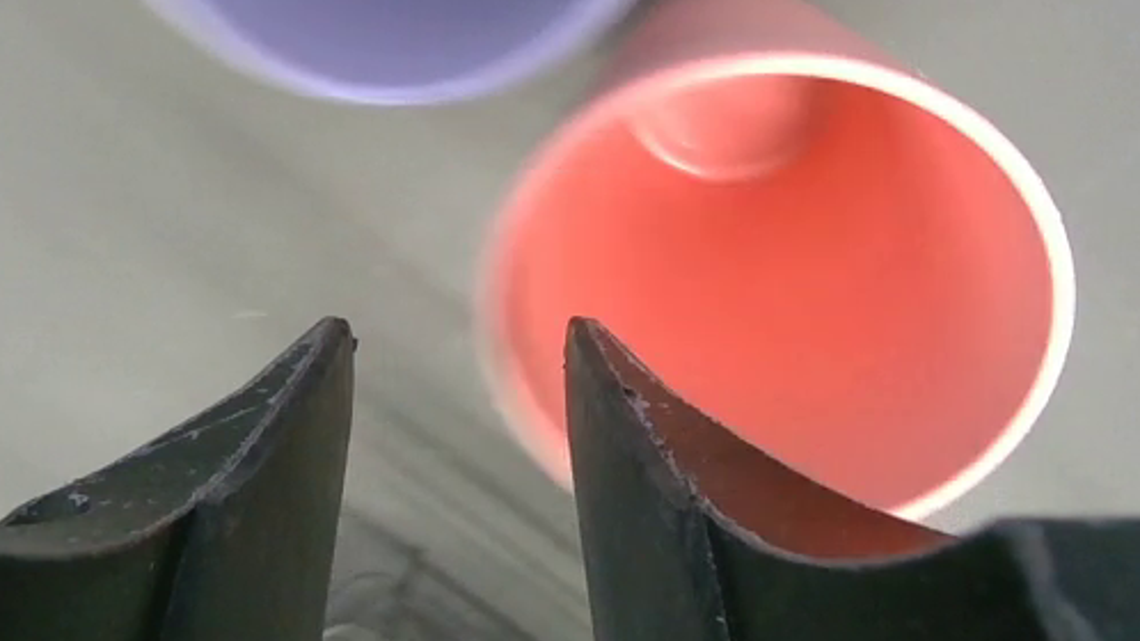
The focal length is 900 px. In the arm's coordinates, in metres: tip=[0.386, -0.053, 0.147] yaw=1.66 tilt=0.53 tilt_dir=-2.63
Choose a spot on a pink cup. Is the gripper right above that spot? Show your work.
Pink cup: pixel (813, 239)
Going straight down, the gripper lands at: (565, 122)
Gap right in the picture: about 0.067 m
Gap up in the picture: about -0.013 m
Picture right, in the arm's axes = (cos(yaw), sin(yaw)) = (cos(1.66), sin(1.66)) = (-0.089, 0.996)
Picture up, in the arm's axes = (-sin(yaw), cos(yaw)) = (-0.996, -0.089)
Move = gap right * picture right + gap up * picture up = 0.067 * (-0.089, 0.996) + (-0.013) * (-0.996, -0.089) = (0.007, 0.068) m
New position = tip + move = (0.386, -0.053) + (0.007, 0.068) = (0.393, 0.015) m
Distance to move = sqrt(0.007^2 + 0.068^2) = 0.068 m
Lined up (within 0.02 m)? 0.068 >= 0.02, so no
